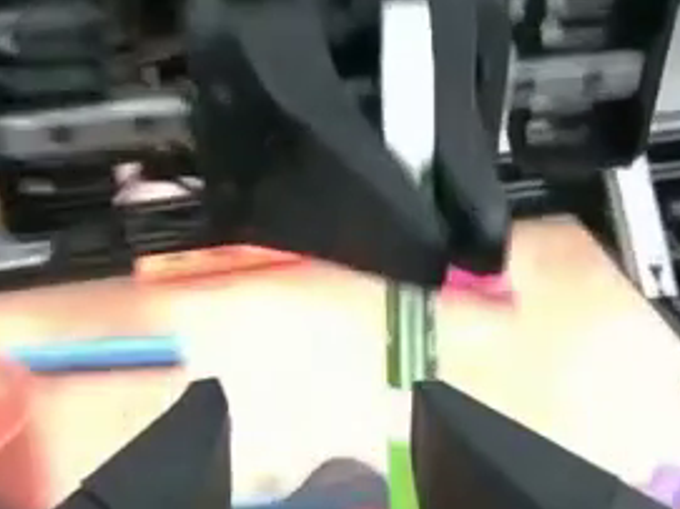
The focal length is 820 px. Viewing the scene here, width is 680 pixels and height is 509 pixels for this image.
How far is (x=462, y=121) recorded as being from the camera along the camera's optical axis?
0.17 m

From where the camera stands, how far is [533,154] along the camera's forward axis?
23.9 cm

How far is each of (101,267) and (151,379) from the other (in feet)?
0.42

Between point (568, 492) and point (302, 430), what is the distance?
1.267 ft

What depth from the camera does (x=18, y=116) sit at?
0.608 ft

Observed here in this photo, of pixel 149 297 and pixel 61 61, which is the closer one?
pixel 61 61

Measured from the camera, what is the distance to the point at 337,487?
333 mm

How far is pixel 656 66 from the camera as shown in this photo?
23.6cm

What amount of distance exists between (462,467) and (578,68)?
0.17m

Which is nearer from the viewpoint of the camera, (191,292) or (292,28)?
(292,28)

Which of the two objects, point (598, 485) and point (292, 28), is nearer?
point (598, 485)

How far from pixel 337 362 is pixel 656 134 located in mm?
346

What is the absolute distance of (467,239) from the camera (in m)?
0.14

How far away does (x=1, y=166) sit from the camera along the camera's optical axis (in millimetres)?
192

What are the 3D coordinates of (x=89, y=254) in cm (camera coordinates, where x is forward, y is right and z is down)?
(57.8, -18.4, 0.0)

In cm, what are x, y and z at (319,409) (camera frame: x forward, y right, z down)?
(46.5, -1.3, 8.9)

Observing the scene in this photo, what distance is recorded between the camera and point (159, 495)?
0.07 meters
